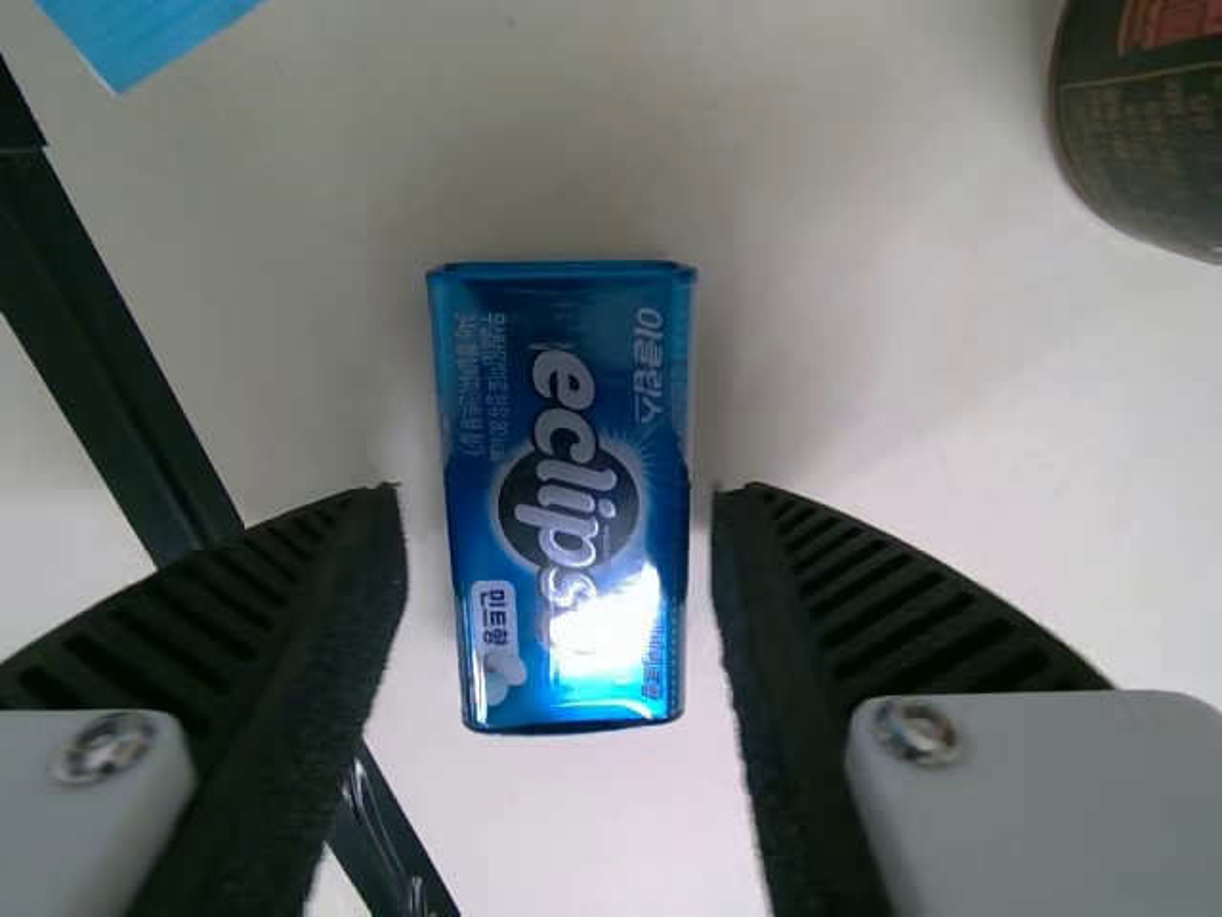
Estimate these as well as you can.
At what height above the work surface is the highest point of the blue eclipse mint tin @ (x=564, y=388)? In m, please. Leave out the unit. 0.026
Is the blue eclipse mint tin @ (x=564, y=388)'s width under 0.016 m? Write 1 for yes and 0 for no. 0
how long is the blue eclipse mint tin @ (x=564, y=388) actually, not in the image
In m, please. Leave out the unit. 0.077
